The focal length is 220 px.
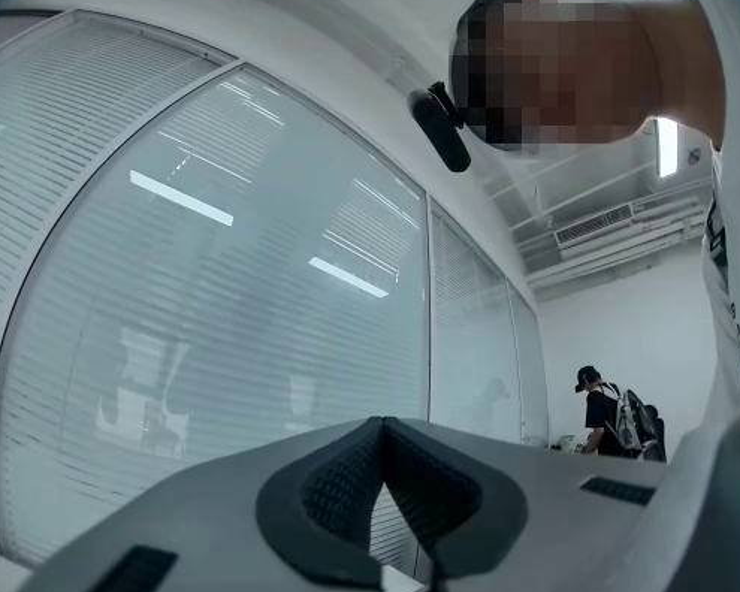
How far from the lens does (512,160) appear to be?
173.5cm

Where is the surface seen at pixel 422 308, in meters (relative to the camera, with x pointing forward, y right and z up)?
(0.808, 0.191, -0.046)

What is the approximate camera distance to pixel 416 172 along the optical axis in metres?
1.131

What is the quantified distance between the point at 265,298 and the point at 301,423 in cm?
28.6

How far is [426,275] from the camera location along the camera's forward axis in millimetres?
891

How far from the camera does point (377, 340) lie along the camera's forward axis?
0.637 meters

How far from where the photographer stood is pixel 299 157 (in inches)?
25.52

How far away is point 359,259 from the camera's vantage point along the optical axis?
686mm

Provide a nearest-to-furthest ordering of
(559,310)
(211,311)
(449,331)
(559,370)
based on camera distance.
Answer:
(211,311), (449,331), (559,370), (559,310)

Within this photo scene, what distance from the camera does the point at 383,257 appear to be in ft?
2.490

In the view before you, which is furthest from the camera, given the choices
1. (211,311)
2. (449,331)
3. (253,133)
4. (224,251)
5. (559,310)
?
(559,310)

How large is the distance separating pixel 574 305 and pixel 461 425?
92.27 inches

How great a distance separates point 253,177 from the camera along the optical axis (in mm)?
527

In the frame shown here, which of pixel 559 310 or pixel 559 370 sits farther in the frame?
pixel 559 310

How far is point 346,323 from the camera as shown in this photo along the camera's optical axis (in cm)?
58.9

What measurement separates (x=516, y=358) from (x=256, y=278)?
1.603 meters

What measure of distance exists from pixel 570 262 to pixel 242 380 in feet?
9.256

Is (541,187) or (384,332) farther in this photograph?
(541,187)

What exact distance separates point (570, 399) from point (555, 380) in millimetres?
253

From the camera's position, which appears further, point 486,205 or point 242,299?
point 486,205

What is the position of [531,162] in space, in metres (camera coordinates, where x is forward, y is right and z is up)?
(1.706, 1.521, 1.306)

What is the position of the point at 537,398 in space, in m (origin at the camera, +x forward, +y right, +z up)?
(1.526, 1.416, -0.858)

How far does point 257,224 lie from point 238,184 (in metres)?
0.123
